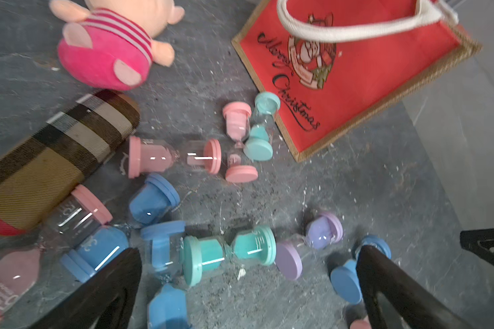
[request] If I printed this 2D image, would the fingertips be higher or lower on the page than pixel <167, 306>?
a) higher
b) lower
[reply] a
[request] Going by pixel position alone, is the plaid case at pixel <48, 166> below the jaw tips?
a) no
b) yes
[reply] a
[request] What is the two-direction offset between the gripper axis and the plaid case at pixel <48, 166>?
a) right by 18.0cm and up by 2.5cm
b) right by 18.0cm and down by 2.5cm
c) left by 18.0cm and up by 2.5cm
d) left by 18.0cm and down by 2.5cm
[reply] d
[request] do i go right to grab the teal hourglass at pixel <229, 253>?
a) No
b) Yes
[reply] a
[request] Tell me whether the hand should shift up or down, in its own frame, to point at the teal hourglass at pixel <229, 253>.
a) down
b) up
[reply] a
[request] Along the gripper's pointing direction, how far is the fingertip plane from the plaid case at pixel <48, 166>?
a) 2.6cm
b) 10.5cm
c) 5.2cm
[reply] b
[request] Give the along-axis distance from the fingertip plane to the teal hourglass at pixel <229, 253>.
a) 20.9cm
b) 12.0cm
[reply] b
